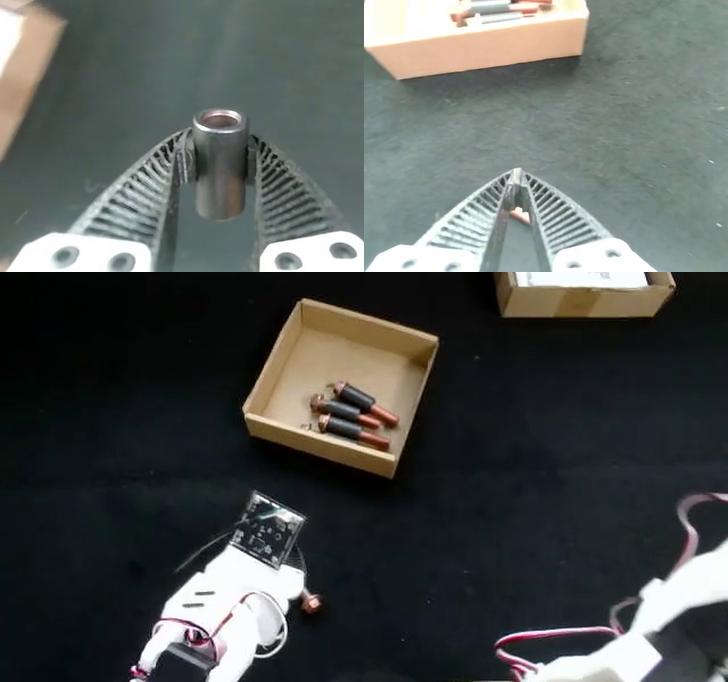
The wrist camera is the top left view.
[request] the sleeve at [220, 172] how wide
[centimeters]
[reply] 1.8 centimeters
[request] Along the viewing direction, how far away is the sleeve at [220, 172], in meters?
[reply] 0.121 meters
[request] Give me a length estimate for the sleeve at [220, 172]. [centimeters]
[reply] 4.0 centimeters
